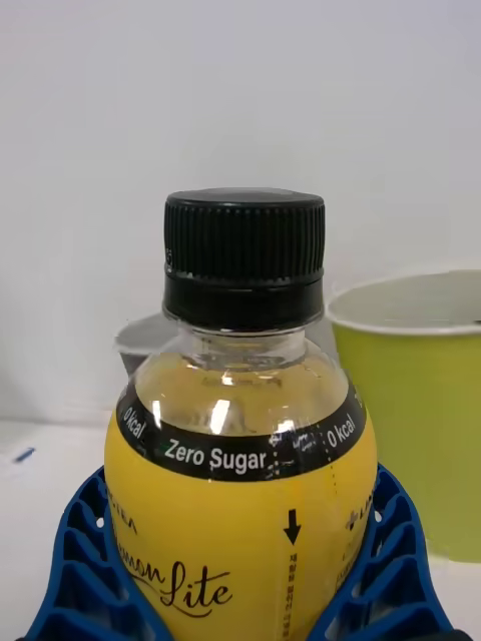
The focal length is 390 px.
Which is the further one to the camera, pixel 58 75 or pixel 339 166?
pixel 58 75

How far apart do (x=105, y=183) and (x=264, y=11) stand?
28.1 cm

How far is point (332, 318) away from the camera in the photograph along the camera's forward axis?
0.351m

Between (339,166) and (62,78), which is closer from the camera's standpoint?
(339,166)

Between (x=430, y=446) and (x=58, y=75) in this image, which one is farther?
(x=58, y=75)

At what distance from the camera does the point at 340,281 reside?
480 mm

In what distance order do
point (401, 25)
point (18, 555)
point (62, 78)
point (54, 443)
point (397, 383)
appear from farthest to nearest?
point (54, 443), point (62, 78), point (18, 555), point (401, 25), point (397, 383)

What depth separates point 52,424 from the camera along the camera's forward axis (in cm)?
74.1

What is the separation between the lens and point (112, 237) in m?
0.560

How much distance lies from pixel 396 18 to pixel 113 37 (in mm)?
318

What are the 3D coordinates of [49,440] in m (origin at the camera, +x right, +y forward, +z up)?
(-0.332, 0.684, -0.208)

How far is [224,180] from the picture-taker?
484mm

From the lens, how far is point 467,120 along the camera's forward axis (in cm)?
38.7

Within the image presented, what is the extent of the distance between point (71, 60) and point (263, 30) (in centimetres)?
24.9

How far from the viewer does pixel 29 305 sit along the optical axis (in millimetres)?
679

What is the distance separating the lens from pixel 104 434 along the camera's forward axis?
0.672m

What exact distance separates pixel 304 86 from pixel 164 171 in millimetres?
195

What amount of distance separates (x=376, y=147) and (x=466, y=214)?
119mm

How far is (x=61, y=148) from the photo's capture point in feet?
1.773

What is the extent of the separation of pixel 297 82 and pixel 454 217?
0.224m

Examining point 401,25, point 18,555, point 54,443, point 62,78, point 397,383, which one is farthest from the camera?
point 54,443

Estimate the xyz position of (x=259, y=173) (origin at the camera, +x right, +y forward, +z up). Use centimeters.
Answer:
(2.4, 46.8, 17.6)

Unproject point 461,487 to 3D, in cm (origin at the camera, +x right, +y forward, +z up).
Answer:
(18.4, 32.2, -13.8)
